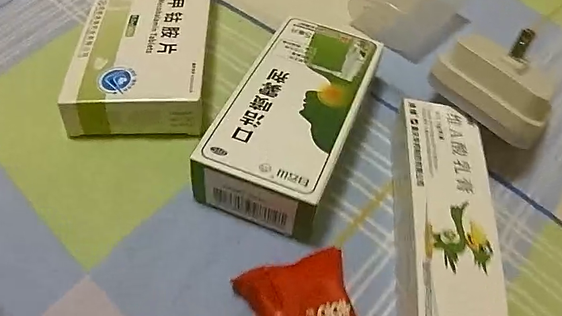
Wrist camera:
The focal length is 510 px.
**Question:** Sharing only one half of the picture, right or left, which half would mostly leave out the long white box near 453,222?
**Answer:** left

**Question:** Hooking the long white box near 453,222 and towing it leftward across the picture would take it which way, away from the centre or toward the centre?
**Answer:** toward the centre

